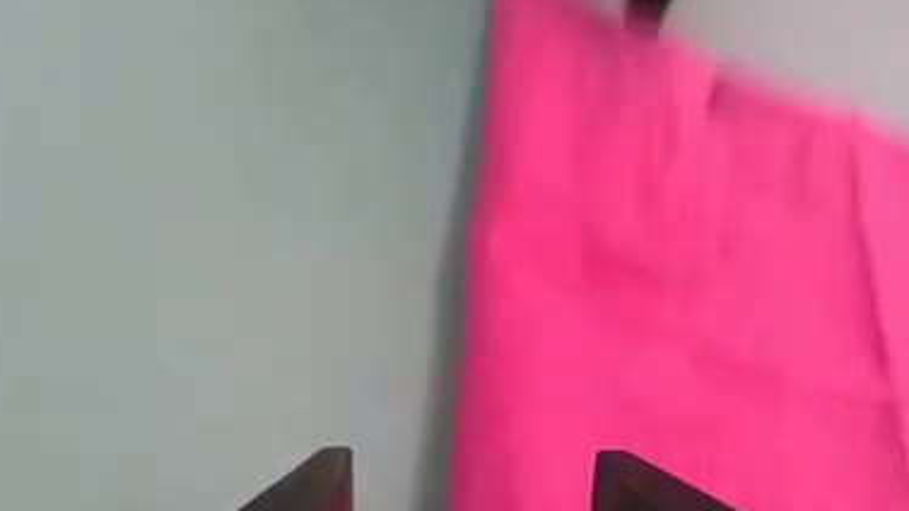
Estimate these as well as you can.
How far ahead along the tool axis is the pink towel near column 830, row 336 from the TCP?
15.0cm.
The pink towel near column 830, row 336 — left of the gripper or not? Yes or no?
No.
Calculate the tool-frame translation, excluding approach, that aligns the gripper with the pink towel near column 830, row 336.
Right 13.6cm and down 3.1cm.
